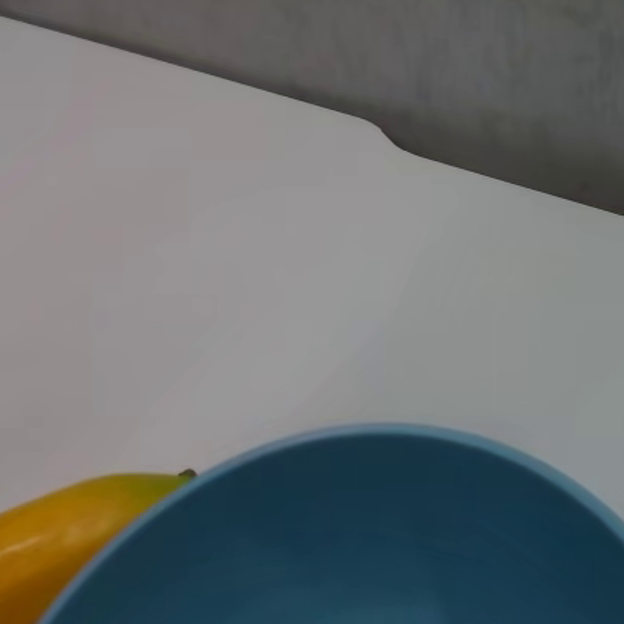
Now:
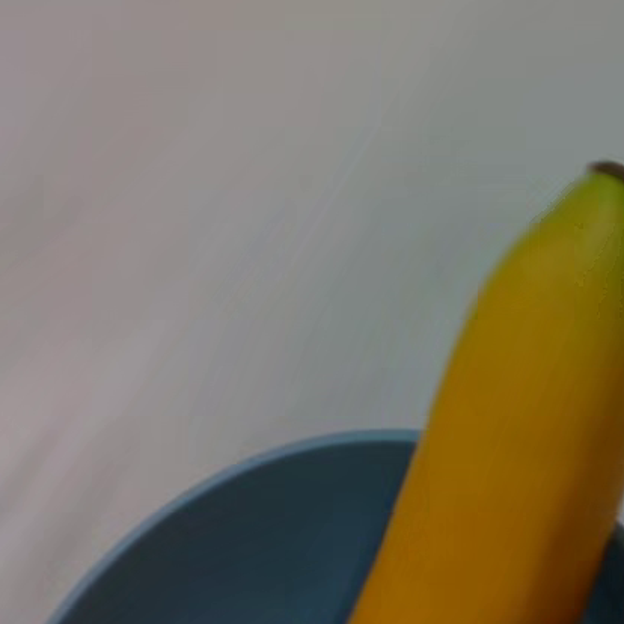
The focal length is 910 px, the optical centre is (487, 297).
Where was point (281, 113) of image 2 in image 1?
[261, 276]
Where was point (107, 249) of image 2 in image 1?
[74, 352]
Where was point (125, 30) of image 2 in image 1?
[135, 169]
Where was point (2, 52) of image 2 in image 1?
[13, 153]
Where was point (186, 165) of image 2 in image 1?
[165, 297]
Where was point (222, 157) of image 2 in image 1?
[200, 299]
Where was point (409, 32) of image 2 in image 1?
[386, 240]
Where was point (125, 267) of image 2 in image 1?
[88, 372]
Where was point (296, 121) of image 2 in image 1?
[273, 286]
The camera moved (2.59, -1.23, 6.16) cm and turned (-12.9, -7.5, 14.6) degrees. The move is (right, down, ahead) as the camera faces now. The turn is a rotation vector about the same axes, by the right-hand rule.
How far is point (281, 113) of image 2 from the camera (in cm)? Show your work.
Same point in image 1: (261, 276)
Lens distortion: small
Without the rotation = (261, 276) rotated by (12.9, 7.5, -14.6) degrees = (355, 115)
Disparity in x = 355 - 281 = 74 px
Pixels from centre = 355 - 487 = -132 px
Depth = (focal length × move right - pixels from centre × move ahead) / disparity = (910 × 2.59 - (-132) × 6.16) / 74 = (2356.9 - (-813.12)) / 74 = 3170.02 / 74 = 42.8 cm
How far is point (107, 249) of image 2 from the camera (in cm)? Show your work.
Same point in image 1: (74, 352)
Lens distortion: small
Without the rotation = (74, 352) rotated by (12.9, 7.5, -14.6) degrees = (210, 234)
Disparity in x = 210 - 107 = 103 px
Pixels from centre = 210 - 487 = -277 px
Depth = (focal length × move right - pixels from centre × move ahead) / disparity = (910 × 2.59 - (-277) × 6.16) / 103 = (2356.9 - (-1706.32)) / 103 = 4063.22 / 103 = 39.4 cm
